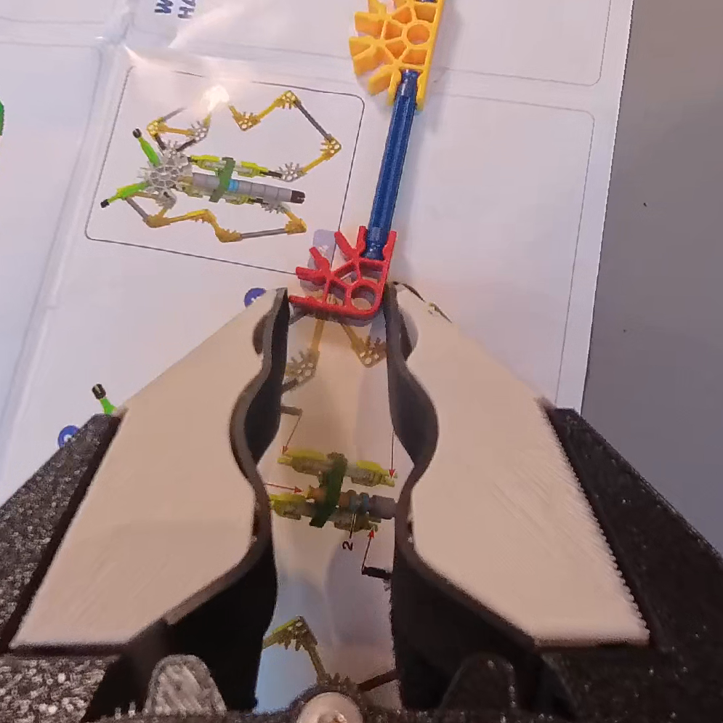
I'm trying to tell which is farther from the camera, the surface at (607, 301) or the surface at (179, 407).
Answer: the surface at (607, 301)
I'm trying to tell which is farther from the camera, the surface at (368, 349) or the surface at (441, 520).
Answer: the surface at (368, 349)
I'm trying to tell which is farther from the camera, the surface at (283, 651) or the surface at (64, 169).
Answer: the surface at (64, 169)
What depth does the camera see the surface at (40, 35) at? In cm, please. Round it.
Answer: about 17 centimetres
